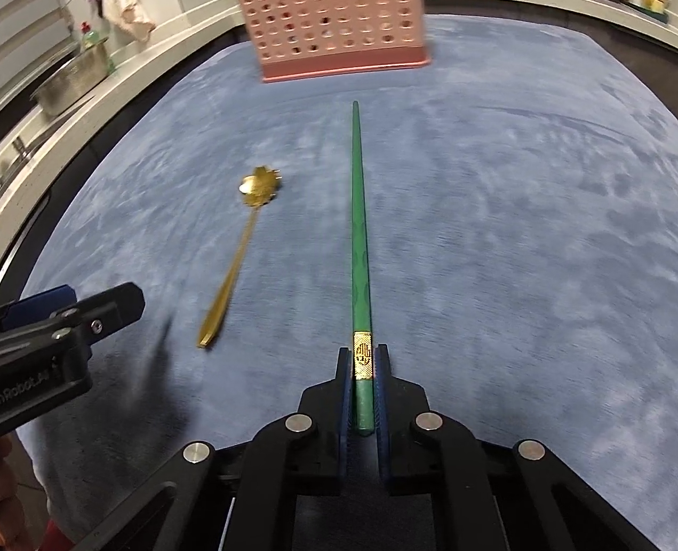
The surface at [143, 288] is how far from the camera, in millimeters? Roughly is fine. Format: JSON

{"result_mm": 186}

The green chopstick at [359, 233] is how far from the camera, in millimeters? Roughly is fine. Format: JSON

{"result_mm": 164}

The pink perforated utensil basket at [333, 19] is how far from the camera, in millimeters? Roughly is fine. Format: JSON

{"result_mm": 247}

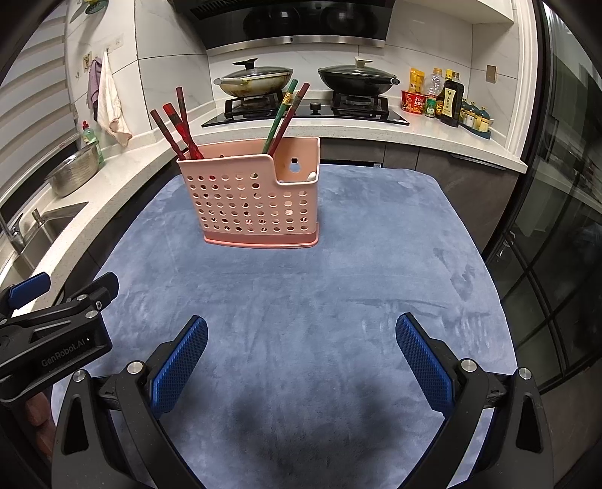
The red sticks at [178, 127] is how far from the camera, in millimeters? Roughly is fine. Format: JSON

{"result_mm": 263}

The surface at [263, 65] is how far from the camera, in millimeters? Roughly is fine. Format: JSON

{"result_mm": 914}

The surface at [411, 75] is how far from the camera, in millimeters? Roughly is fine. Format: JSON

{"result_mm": 844}

